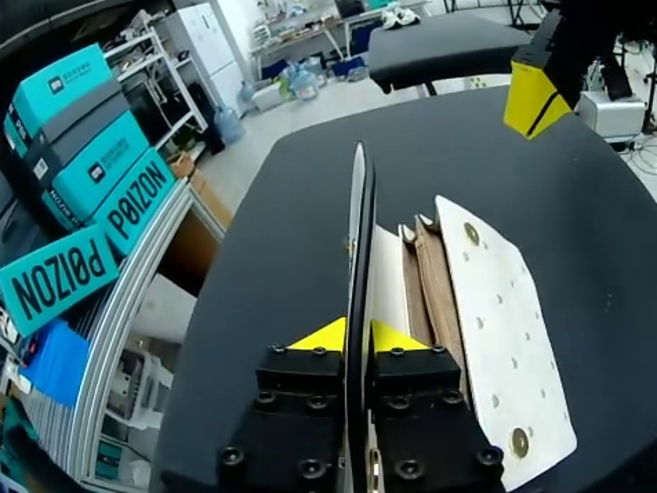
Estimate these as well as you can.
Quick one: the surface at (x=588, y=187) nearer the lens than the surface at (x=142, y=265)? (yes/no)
Yes
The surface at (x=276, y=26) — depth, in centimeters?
397.5 centimetres.
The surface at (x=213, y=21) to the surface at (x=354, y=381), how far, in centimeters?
Roughly 525.8 centimetres in a straight line.
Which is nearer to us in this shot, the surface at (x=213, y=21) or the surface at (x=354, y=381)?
The surface at (x=354, y=381), by the look of it.
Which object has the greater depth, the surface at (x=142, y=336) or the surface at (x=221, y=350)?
The surface at (x=142, y=336), by depth.
